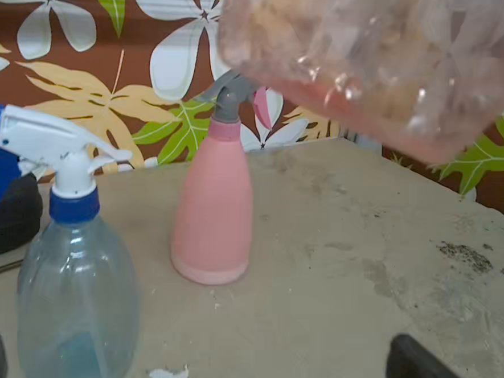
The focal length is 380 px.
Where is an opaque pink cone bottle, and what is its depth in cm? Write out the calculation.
Pixel: (211, 217)
Edges: (188, 172), (251, 183)
Apparent size = √((251 - 188)² + (183 - 172)²) = 64 px
Actual size ≈ 6.1 cm
Depth = focal length · actual size / apparent size = 380 · 6.1 / 64 = 36.2 cm
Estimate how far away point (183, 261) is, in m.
0.384
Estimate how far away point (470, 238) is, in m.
0.496
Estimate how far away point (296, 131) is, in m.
0.790
